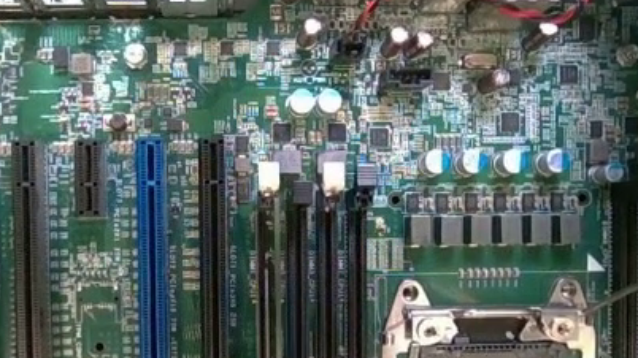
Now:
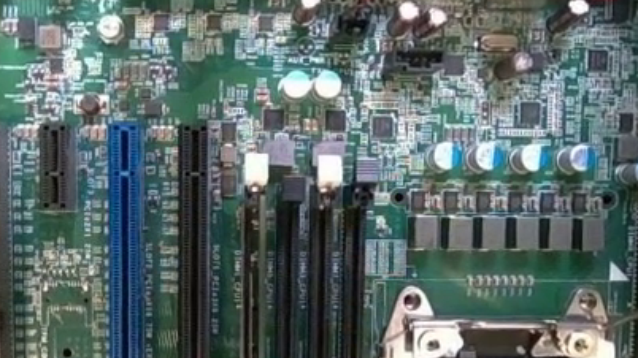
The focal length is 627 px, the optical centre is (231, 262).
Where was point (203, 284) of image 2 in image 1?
[222, 281]
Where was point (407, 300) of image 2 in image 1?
[405, 292]
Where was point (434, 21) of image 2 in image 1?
[421, 43]
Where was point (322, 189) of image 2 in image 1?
[328, 193]
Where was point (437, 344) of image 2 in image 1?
[434, 331]
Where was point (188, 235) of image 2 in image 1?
[208, 237]
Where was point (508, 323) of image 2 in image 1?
[497, 311]
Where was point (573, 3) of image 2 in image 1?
[543, 26]
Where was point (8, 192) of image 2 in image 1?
[45, 202]
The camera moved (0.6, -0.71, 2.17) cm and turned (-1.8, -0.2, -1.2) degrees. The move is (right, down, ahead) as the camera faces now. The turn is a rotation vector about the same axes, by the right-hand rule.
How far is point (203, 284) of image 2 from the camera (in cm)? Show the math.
In image 1: (222, 281)
Lens distortion: small
Corrected for the turn = (222, 281) rotated by (1.8, 0.2, 1.2) degrees = (224, 261)
Disparity in y = 261 - 284 = -23 px
Pixels from centre = 261 - 262 = -1 px
Depth = (focal length × move down - pixels from centre × move ahead) / disparity = (627 × (-0.71) - (-1) × 2.17) / (-23) = (-445.17 - (-2.17)) / (-23) = -443 / (-23) = 19.3 cm
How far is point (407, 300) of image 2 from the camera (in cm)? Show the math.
In image 1: (405, 292)
Lens distortion: small
Corrected for the turn = (405, 292) rotated by (1.8, 0.2, 1.2) degrees = (407, 276)
Disparity in y = 276 - 300 = -24 px
Pixels from centre = 276 - 262 = 14 px
Depth = (focal length × move down - pixels from centre × move ahead) / disparity = (627 × (-0.71) - 14 × 2.17) / (-24) = (-445.17 - 30.38) / (-24) = -475.55 / (-24) = 19.8 cm
